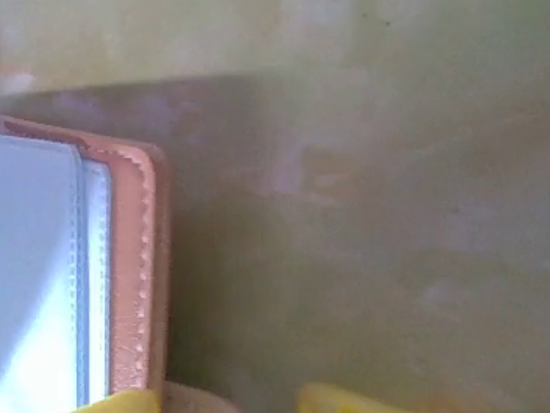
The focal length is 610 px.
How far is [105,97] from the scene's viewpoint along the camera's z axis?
0.122 m

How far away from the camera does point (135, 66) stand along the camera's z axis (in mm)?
117

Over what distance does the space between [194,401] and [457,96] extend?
0.067 metres

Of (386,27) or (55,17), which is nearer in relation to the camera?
(386,27)

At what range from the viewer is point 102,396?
104 mm

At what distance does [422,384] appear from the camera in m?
0.092

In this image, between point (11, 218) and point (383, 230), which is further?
point (11, 218)

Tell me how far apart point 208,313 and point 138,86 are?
4.6cm

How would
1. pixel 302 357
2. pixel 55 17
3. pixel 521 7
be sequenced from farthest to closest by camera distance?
pixel 55 17, pixel 302 357, pixel 521 7

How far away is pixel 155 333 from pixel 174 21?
0.186ft

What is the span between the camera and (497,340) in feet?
0.283

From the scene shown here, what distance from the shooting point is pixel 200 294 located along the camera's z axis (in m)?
0.113

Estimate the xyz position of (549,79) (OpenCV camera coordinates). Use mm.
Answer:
(35, -16, 80)

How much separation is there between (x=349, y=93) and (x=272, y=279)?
3.3 cm

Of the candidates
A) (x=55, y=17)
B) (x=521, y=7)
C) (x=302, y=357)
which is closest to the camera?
(x=521, y=7)

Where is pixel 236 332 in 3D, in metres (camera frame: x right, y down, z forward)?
(-0.007, 0.022, 0.109)

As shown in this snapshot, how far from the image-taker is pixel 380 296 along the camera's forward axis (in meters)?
0.094

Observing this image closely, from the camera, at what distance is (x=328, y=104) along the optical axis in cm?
9.6

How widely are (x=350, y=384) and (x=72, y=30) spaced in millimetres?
90

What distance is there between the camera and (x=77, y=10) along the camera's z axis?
12.4 centimetres

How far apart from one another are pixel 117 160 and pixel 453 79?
5.5 cm

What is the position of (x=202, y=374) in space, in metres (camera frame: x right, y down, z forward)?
(-0.014, 0.031, 0.114)

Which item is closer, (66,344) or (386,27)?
(386,27)
